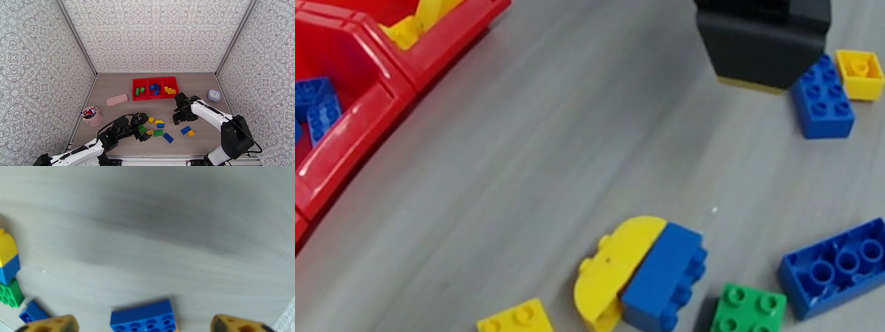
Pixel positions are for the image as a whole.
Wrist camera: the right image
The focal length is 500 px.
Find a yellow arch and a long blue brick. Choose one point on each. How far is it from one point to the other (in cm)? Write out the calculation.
Yellow arch: at (613, 274), depth ≈ 22.5 cm
Long blue brick: at (843, 264), depth ≈ 24.1 cm
Offset across the image ≈ 11.9 cm
Depth offset = 24.1 - 22.5 = 1.6 cm
Distance = √(offset across the image² + depth offset²) = √(11.9² + 1.6²) = 12.0 cm
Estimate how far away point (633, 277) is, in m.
0.230
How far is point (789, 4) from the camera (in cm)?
20.0
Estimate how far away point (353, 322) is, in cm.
23.9
